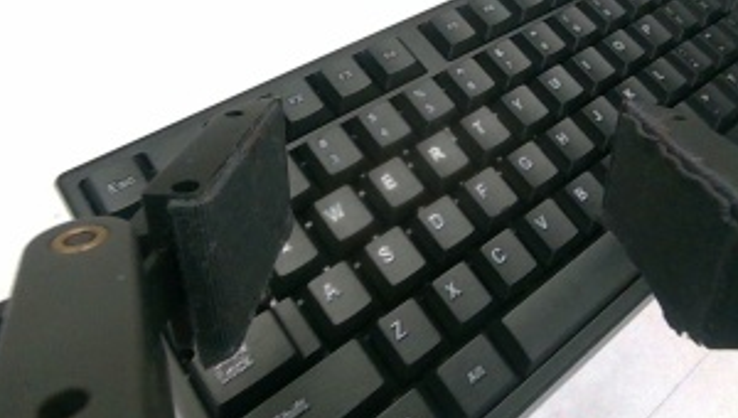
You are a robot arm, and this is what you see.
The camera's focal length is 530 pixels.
Query: So how far away from us is the spot at pixel (x=311, y=286) in this picture?
A: 32 cm
B: 15 cm
Result: B
Query: distance from camera to the spot at pixel (x=697, y=274)?
A: 8 cm
B: 5 cm
Result: A
Query: What's the as-the-crow-flies distance from the spot at pixel (x=697, y=274) to the spot at pixel (x=311, y=286)?
A: 17 cm
B: 10 cm
C: 5 cm
D: 3 cm
Result: B
Query: Which one is more in the foreground, the spot at pixel (x=261, y=158) or the spot at pixel (x=623, y=286)?
A: the spot at pixel (x=623, y=286)
B: the spot at pixel (x=261, y=158)
Result: B
Query: Where along the depth axis is the spot at pixel (x=643, y=141), counting from the camera?
A: 9 cm
B: 16 cm
C: 5 cm
Result: A
Query: How far are the spot at pixel (x=623, y=286) and the spot at pixel (x=357, y=274) from each other?
A: 8 cm
B: 4 cm
Result: A
